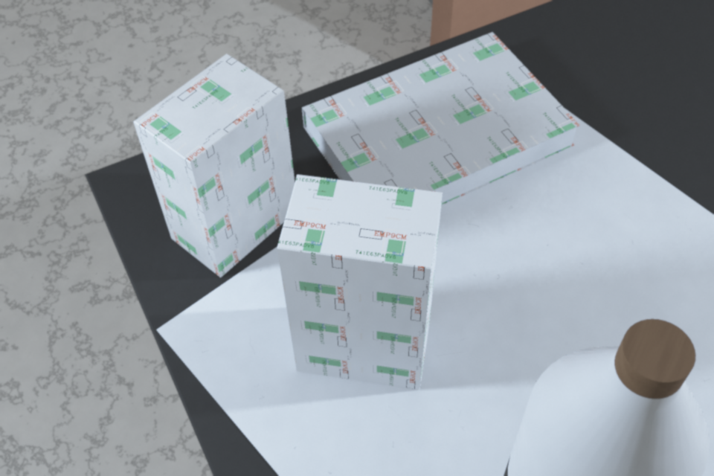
* **the surface at column 572, row 139 range from camera:** 83.7 centimeters
* **Distance (the book located at column 442, row 123, the box located at column 220, row 161):** 24.8 centimeters
* **depth excess of the surface at column 563, row 121 over the box located at column 220, row 161:** 15.6 centimeters
* **sensor-to-book located at column 442, row 123 distance:** 82.6 centimeters
